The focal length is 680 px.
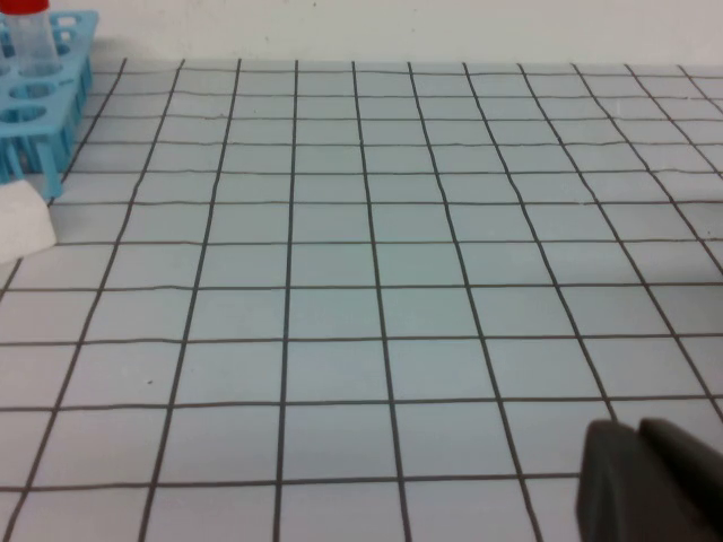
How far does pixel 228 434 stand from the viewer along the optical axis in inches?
10.76

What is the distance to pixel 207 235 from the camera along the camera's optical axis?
372 millimetres

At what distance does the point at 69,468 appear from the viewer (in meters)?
0.26

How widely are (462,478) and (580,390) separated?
0.243 ft

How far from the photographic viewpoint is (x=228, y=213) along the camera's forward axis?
38.8 cm

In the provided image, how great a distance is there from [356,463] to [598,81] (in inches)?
16.27

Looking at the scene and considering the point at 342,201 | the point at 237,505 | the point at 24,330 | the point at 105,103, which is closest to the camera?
the point at 237,505

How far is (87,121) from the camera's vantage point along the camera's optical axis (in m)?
0.46

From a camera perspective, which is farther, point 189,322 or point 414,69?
point 414,69

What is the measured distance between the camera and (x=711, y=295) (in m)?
0.36

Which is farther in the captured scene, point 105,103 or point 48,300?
point 105,103

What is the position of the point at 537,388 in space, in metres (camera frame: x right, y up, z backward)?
(0.081, -0.048, -0.301)

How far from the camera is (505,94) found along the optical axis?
525 mm

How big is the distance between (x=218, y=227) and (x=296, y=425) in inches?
5.61

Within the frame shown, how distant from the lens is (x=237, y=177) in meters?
0.42

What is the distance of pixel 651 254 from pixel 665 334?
0.211ft

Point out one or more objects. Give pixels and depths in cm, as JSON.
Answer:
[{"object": "rack", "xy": [45, 125], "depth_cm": 36.2}]

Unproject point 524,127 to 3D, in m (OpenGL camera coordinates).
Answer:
(0.122, 0.108, -0.486)
